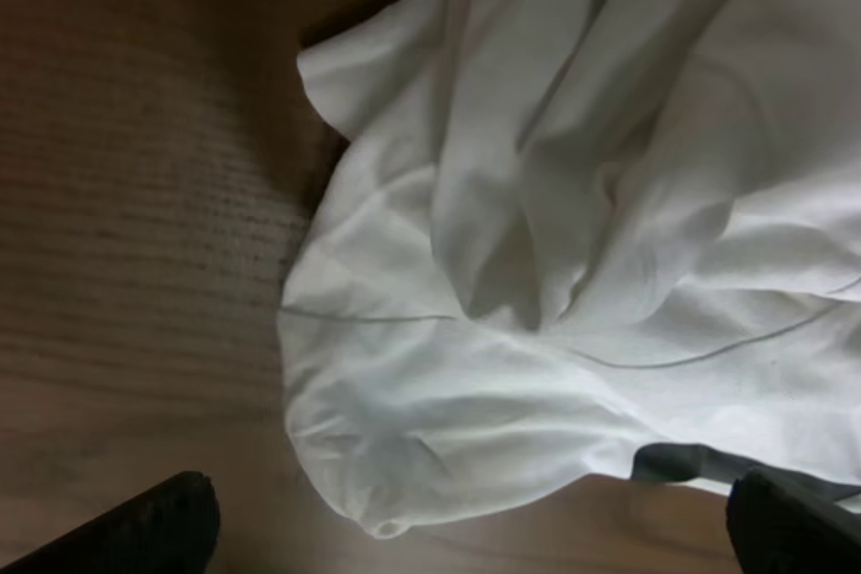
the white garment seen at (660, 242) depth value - 8cm
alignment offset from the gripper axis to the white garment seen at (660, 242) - right 3cm, up 5cm
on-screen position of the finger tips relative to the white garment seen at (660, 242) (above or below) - below
